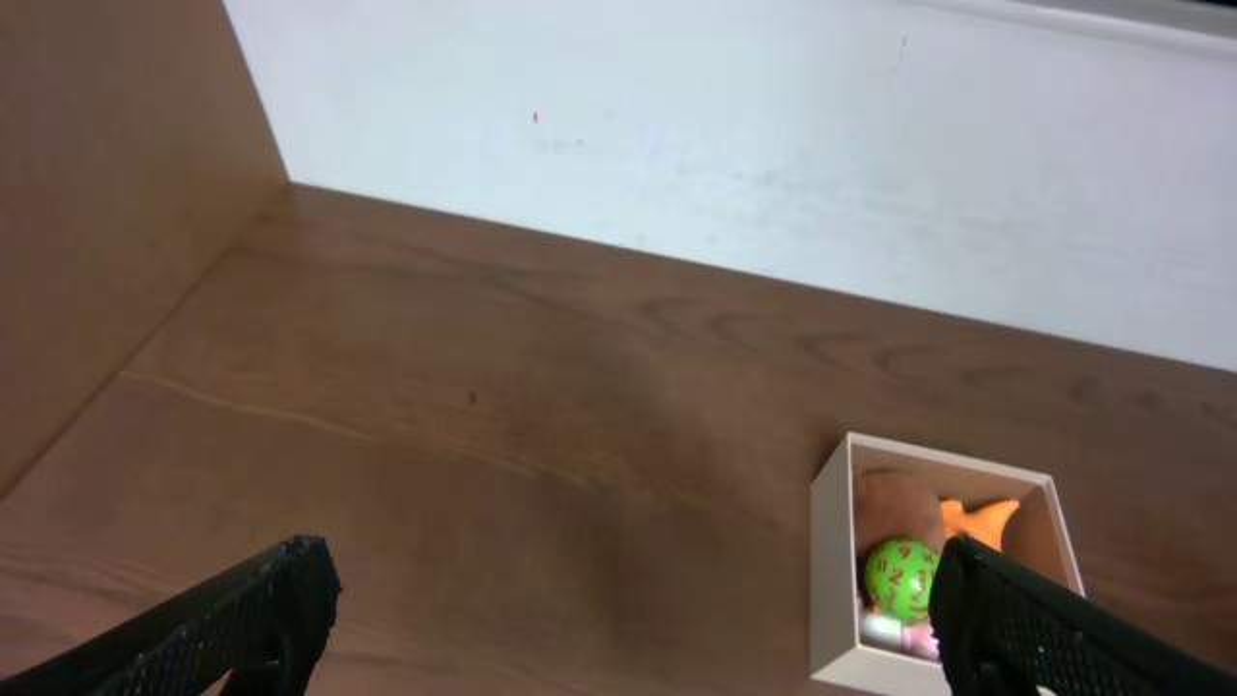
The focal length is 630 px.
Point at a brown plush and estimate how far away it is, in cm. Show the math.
Position in the image: (895, 501)
Opposite edges: (854, 515), (939, 509)
Size in the image = √((939 − 854)² + (515 − 509)²) = 85 px
Physical size ≈ 7.6 cm
Distance from the camera = focal length × physical size / size in the image = 630 × 7.6 / 85 = 56.3 cm
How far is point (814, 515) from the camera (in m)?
0.605
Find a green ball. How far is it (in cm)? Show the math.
Position in the image: (903, 561)
Opposite edges: (891, 614), (907, 540)
Size in the image = √((907 − 891)² + (614 − 540)²) = 76 px
Physical size ≈ 5.8 cm
Distance from the camera = focal length × physical size / size in the image = 630 × 5.8 / 76 = 48.1 cm
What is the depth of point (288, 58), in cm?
71.4
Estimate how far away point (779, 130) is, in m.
0.671
